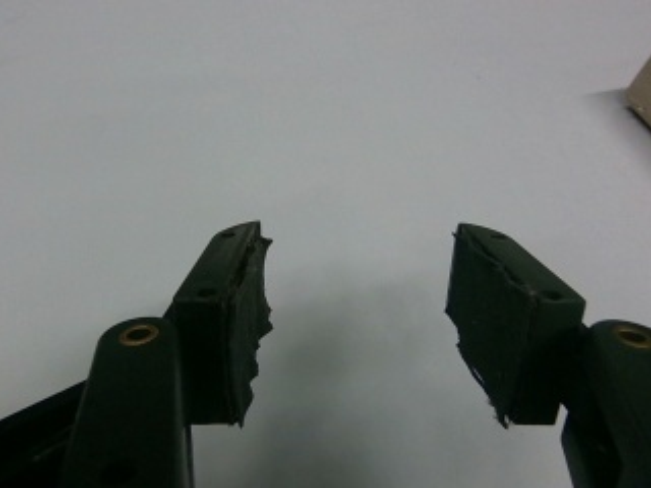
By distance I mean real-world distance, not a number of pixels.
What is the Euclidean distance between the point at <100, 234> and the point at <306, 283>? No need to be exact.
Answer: Approx. 3 in.
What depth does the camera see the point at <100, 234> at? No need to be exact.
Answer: Approx. 7 in.
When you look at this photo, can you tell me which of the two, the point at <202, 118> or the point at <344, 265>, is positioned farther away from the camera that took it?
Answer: The point at <202, 118>.
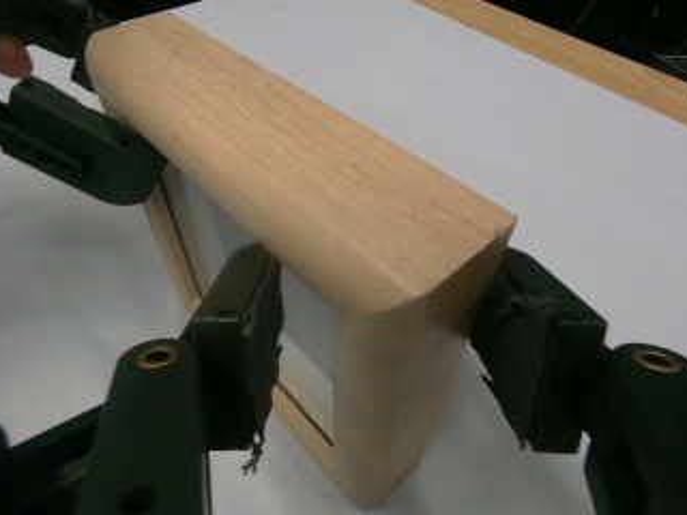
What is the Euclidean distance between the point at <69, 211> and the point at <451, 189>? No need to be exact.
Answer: Approx. 10 in.
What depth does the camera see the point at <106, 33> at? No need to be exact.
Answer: Approx. 5 in.
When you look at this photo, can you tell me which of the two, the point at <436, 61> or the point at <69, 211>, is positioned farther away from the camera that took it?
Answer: The point at <436, 61>.
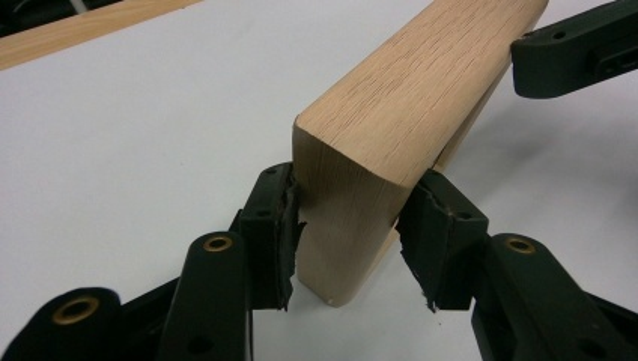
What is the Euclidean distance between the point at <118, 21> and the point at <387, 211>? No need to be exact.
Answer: Approx. 16 in.
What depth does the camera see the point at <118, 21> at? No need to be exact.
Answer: Approx. 14 in.
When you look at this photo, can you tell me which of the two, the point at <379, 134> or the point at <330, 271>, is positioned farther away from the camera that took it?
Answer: The point at <330, 271>.
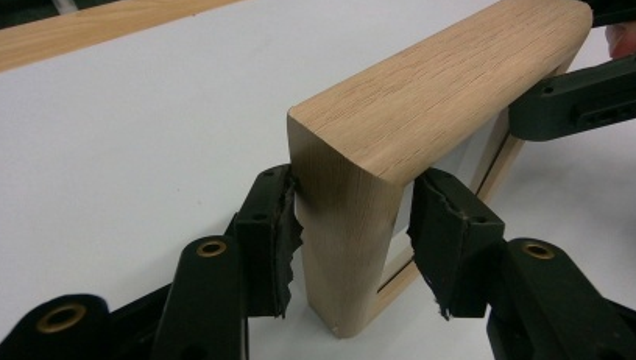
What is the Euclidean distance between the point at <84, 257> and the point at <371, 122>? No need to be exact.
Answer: Approx. 7 in.
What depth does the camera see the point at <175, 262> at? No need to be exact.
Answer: Approx. 7 in.
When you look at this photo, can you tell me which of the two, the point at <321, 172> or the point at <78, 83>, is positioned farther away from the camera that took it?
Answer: The point at <78, 83>.
